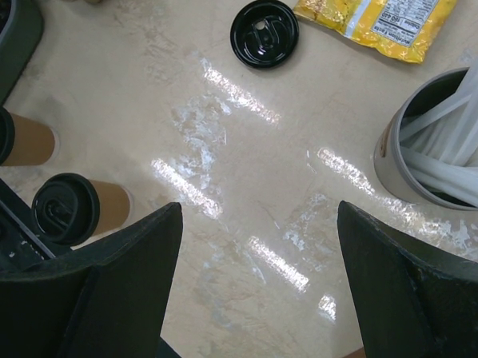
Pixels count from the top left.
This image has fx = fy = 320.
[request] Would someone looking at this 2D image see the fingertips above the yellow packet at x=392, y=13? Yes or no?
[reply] no
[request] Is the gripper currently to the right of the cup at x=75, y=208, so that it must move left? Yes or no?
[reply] yes
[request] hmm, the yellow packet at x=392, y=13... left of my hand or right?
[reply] right
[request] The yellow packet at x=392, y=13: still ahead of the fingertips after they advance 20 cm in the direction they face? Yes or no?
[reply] yes
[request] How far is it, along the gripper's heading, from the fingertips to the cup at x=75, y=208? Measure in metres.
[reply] about 0.111 m
